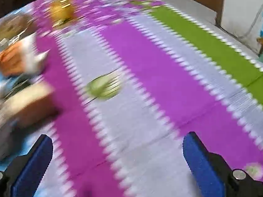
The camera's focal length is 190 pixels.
The span of the small green wrapper at (x=104, y=85) from edge to edge is 4.0 cm.
The scene depth at the small green wrapper at (x=104, y=85) is 21.3 cm.
Of the purple-and-green tablecloth at (x=147, y=100) and the orange wrapper at (x=14, y=62), the lower depth value goes to the purple-and-green tablecloth.
